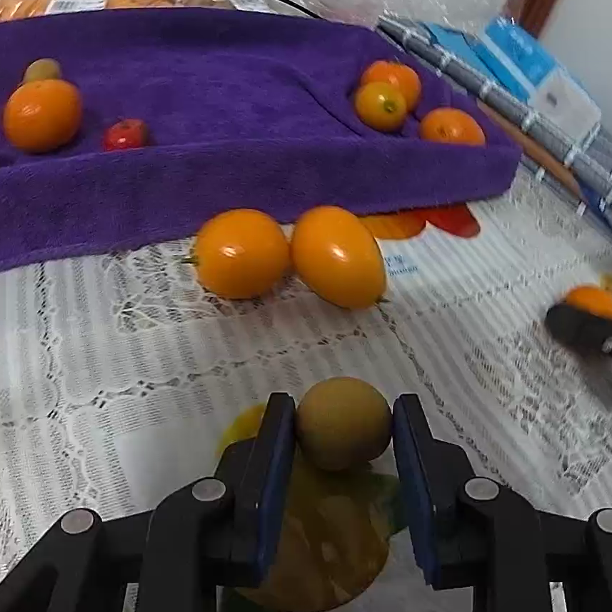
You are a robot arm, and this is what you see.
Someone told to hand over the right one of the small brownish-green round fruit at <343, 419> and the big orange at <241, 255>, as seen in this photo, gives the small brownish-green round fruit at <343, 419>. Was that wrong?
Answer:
no
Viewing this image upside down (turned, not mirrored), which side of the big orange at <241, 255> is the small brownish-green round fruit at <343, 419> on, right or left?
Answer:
left
